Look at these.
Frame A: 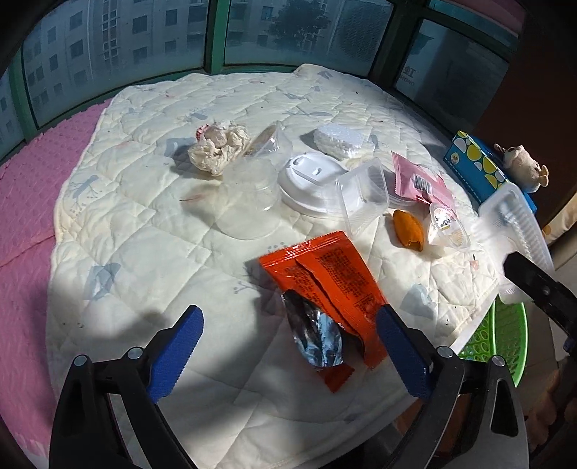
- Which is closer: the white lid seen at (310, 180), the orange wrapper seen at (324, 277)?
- The orange wrapper
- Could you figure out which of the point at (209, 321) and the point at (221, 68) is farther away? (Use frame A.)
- The point at (221, 68)
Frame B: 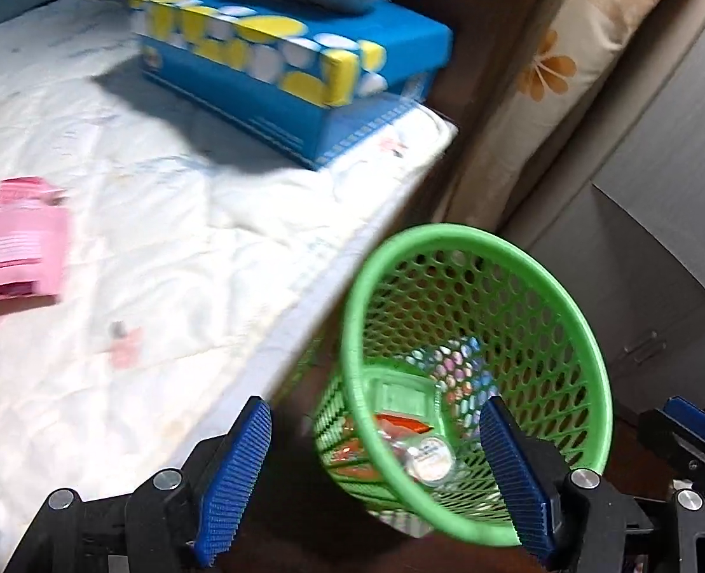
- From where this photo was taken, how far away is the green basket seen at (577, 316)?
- Roughly 343mm
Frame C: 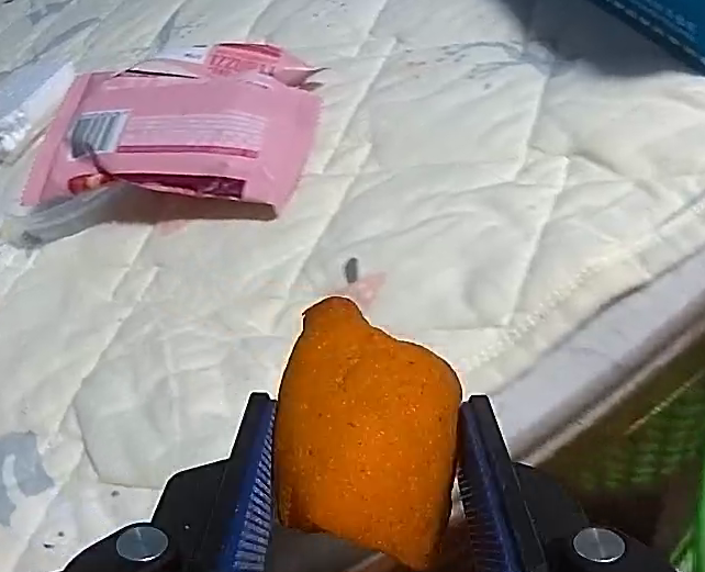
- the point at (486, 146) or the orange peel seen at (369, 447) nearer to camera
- The orange peel seen at (369, 447)
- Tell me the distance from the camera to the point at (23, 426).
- Roughly 223mm
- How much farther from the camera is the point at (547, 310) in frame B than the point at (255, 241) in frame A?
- 172mm
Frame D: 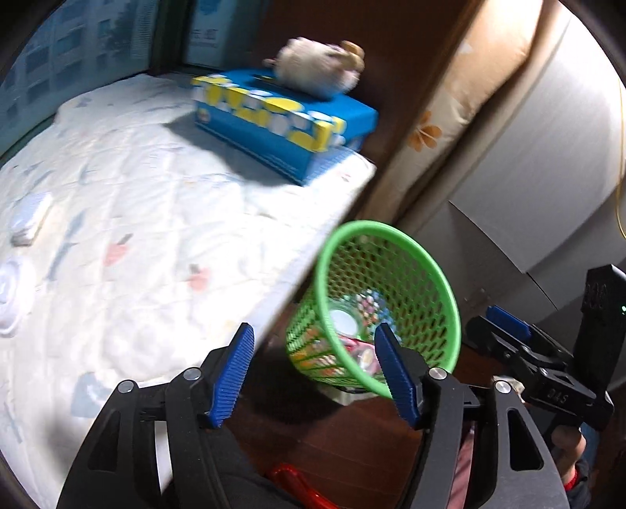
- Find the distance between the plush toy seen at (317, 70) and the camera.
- Roughly 205mm
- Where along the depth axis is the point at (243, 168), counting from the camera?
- Roughly 268mm
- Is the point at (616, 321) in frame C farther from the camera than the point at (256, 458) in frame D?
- No
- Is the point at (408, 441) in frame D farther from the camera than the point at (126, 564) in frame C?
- Yes
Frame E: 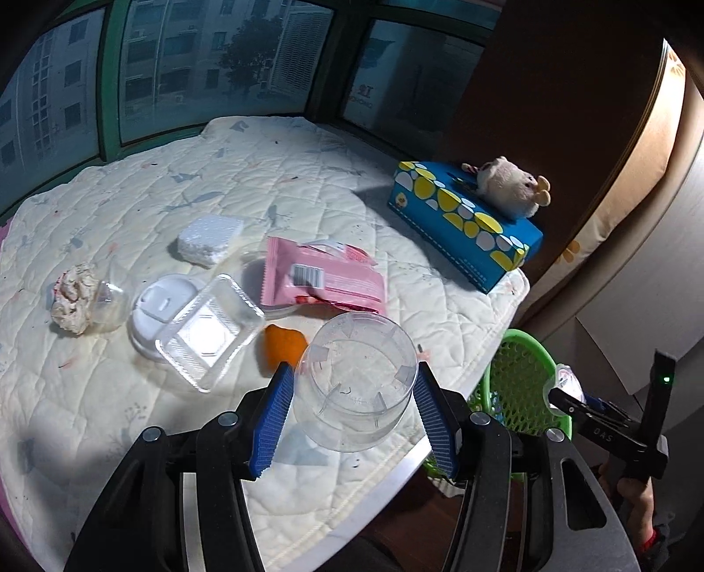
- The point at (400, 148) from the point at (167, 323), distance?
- Roughly 702mm
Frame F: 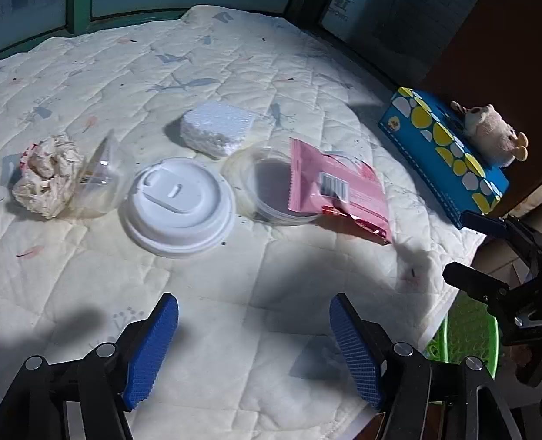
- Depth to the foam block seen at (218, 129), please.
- Roughly 238mm
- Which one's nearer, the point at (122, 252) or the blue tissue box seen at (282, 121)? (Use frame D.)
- The point at (122, 252)
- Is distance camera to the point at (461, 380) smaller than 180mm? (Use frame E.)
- No
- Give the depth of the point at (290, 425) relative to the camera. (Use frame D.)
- Roughly 617mm
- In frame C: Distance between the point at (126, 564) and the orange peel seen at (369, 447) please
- Roughly 52mm
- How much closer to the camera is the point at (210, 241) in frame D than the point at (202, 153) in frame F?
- 48mm
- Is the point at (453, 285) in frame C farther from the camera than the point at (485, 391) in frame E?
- No
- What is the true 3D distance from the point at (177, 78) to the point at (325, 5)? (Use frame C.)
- Roughly 115mm
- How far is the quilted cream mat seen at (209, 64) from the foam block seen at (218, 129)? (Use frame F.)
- Roughly 202mm
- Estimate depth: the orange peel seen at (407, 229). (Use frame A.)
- Roughly 207mm
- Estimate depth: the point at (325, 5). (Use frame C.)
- Roughly 344mm
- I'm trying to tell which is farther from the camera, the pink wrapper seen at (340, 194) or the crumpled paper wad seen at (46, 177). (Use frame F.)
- The pink wrapper
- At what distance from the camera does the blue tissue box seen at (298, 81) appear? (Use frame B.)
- Roughly 196mm
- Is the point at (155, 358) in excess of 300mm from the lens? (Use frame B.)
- No
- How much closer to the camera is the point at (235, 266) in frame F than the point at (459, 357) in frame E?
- 68mm
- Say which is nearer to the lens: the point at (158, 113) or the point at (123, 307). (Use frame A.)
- The point at (123, 307)
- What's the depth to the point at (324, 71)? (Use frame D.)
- Roughly 204mm
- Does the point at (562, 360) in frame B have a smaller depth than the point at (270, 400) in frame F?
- No
